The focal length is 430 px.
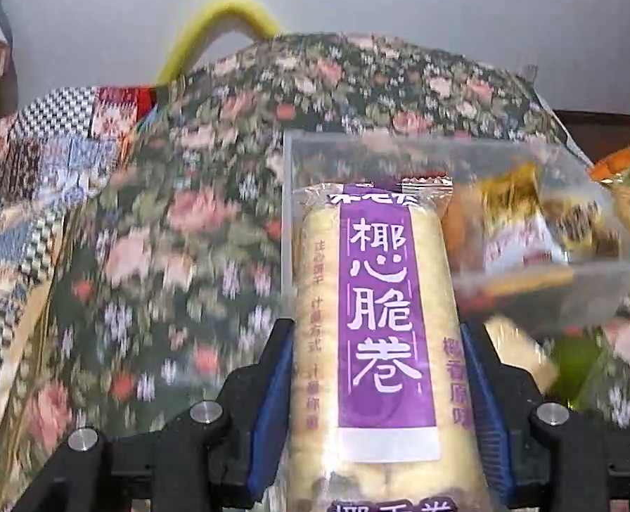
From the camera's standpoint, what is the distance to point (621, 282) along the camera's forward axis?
0.795 feet

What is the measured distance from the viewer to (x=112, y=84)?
4.651 ft

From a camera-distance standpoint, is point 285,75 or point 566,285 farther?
point 285,75

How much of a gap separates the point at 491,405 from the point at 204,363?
219 mm

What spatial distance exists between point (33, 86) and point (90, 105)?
0.843m

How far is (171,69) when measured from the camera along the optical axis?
55.74 inches

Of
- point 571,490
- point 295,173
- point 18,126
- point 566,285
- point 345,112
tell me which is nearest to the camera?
point 571,490

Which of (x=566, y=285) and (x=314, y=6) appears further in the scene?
(x=314, y=6)

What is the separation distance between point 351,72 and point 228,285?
1.592ft

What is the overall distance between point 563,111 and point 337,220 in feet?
7.171

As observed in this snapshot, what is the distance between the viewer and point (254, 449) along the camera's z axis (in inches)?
2.98

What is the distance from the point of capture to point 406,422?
3.41 inches

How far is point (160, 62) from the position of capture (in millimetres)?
1404

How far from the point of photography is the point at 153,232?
34.3cm

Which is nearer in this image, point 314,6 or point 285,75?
point 285,75

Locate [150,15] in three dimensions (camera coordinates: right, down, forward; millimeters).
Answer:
(-612, -818, 1274)

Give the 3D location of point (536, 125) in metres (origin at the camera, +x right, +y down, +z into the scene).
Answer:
(0.352, -0.209, 0.606)

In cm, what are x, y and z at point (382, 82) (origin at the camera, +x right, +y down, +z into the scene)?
(10.6, -28.3, 65.9)

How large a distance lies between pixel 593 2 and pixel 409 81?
1.525m

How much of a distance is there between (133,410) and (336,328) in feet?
0.660

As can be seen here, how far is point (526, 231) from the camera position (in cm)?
25.3

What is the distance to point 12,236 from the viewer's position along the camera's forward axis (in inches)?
22.77

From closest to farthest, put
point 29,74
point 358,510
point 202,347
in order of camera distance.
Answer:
point 358,510 < point 202,347 < point 29,74
